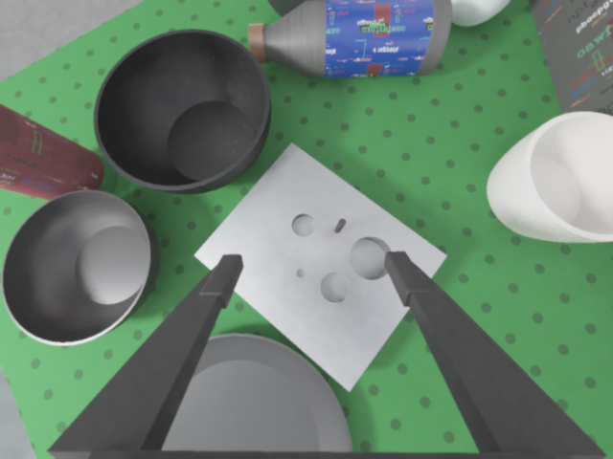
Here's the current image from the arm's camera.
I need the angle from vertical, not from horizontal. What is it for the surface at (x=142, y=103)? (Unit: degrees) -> 26
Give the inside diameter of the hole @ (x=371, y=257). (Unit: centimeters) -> 3.5
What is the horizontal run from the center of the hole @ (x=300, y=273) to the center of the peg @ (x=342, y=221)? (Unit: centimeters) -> 4.6
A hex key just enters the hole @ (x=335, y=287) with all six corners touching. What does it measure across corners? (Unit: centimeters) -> 2.4
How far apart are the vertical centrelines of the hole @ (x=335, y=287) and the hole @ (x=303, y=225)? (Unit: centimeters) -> 5.6
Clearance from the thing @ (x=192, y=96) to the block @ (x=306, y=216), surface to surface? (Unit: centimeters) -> 1.2
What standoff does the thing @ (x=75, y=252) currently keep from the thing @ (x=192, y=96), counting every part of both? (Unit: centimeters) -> 2.1
